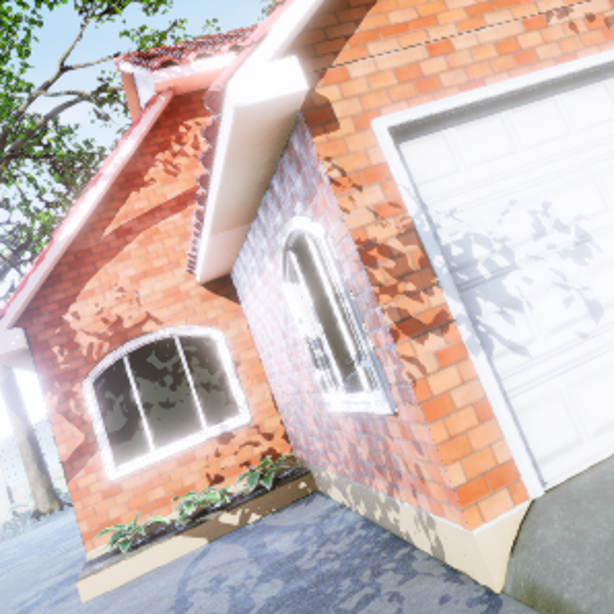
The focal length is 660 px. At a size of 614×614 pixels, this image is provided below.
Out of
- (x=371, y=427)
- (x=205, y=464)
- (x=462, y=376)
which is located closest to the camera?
(x=462, y=376)

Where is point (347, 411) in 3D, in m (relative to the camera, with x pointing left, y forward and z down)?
(-0.35, 5.83, 0.82)

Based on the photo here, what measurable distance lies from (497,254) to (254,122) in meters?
1.88

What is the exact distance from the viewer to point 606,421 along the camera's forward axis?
176 inches

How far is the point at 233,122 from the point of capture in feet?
13.4

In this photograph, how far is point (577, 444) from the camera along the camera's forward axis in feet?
14.5

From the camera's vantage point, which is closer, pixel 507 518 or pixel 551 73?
pixel 507 518

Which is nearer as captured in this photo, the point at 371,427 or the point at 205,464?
the point at 371,427

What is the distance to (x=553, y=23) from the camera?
4.73 meters

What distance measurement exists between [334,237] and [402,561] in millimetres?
2435

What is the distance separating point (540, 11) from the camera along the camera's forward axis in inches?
186

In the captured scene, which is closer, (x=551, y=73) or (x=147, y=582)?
(x=551, y=73)

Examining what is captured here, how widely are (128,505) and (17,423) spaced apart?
1380 centimetres

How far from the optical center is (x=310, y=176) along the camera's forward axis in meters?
4.62

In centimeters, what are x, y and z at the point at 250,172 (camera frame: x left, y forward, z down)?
(46, 527, -112)

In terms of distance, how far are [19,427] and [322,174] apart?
19.9m

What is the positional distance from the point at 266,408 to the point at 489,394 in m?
6.06

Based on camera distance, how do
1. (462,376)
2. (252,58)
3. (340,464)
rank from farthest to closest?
(340,464)
(462,376)
(252,58)

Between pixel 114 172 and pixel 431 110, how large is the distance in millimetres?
6478

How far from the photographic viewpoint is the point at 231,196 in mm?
5814

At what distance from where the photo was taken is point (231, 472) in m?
9.76

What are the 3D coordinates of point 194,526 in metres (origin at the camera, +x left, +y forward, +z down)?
(1.33, 8.65, 2.51)

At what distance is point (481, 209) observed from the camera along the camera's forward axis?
452 cm
